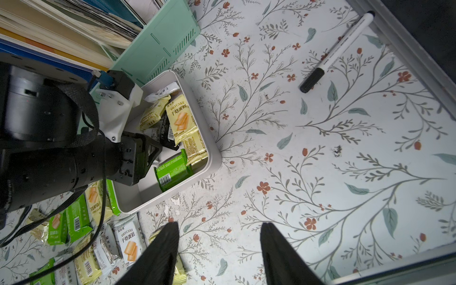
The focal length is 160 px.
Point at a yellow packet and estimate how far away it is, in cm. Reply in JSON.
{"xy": [182, 124], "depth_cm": 27.0}
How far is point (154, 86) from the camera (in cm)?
30.7
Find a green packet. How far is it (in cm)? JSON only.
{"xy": [78, 221], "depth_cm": 34.8}
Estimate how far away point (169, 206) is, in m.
0.306
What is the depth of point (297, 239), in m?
0.235
